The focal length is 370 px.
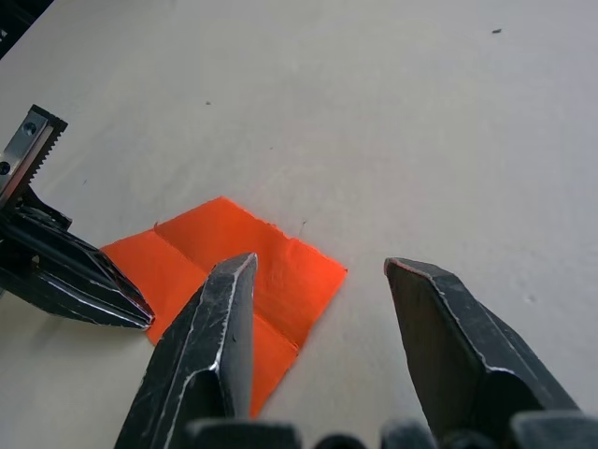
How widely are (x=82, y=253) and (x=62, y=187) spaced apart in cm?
12.4

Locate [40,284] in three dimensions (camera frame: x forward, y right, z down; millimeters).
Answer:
(155, -111, 27)

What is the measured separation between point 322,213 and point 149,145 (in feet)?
0.456

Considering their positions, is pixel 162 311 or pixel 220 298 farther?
pixel 162 311

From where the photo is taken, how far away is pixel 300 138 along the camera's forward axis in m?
0.175

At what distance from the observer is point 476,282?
0.113m

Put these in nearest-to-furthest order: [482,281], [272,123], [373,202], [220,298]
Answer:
[220,298] → [482,281] → [373,202] → [272,123]

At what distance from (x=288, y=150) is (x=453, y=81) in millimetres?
77

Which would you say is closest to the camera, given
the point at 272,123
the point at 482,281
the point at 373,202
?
the point at 482,281

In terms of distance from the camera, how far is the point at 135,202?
0.212m

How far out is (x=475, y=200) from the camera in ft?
0.407

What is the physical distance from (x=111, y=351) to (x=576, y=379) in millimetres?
181

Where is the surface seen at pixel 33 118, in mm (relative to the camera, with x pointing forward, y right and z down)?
(144, -106, -41)

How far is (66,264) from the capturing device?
0.517ft

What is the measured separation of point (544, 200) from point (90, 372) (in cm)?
20.4

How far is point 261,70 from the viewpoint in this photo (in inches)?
8.26

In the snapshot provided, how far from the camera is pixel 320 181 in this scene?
15.9 centimetres

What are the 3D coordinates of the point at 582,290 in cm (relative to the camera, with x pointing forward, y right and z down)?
(10.1, 7.9, 1.9)

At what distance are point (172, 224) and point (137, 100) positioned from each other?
0.123 meters

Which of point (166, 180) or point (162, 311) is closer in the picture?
point (162, 311)

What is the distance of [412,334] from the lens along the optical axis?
0.276ft

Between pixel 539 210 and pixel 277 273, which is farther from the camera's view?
pixel 277 273

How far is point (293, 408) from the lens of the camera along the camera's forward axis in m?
0.121
